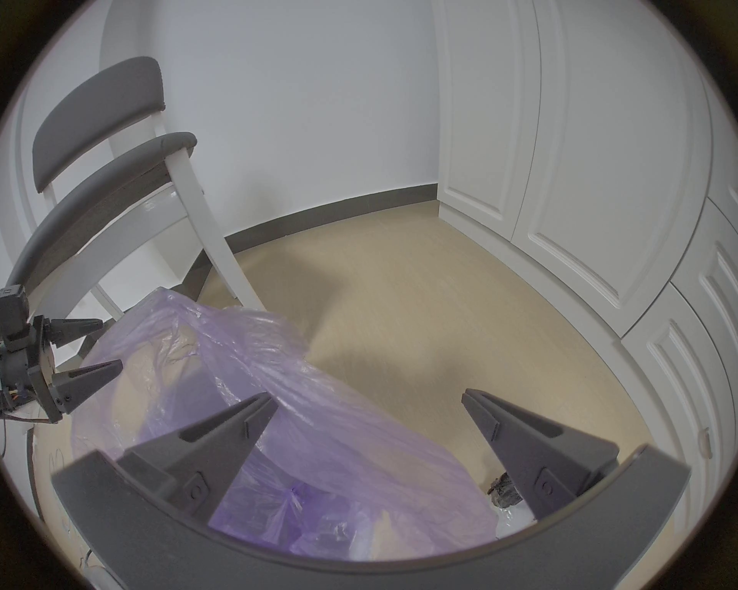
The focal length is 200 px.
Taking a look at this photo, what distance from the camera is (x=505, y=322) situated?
0.429m

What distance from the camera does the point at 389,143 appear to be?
74.7 centimetres

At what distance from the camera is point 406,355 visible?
40.6 centimetres

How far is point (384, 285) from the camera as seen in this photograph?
56.6 centimetres

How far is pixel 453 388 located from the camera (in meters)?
0.341

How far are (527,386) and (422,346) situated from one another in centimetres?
24.1

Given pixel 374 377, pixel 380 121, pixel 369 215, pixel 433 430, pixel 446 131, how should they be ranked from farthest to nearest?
pixel 369 215 > pixel 380 121 > pixel 446 131 > pixel 374 377 > pixel 433 430

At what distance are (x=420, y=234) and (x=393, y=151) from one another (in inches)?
16.72

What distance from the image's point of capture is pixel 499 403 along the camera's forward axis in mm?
69

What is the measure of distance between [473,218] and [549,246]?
0.975ft

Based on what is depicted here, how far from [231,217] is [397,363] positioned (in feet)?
2.896

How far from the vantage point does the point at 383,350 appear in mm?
421

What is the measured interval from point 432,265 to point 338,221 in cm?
53.2

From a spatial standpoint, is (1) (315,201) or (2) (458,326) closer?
(2) (458,326)

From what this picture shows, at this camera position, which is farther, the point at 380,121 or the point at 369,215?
the point at 369,215

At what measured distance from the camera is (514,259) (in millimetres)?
531

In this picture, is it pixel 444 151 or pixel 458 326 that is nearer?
pixel 458 326

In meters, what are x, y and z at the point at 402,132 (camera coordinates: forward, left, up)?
(0.726, -0.149, 0.729)

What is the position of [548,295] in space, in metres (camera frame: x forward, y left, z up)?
(0.441, -0.508, 0.000)

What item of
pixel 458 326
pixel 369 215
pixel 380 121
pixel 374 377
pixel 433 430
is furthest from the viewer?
pixel 369 215

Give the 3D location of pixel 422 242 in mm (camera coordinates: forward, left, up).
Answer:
(711, -199, 197)

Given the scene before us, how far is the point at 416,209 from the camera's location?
0.944 m

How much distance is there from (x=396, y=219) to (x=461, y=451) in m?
0.859
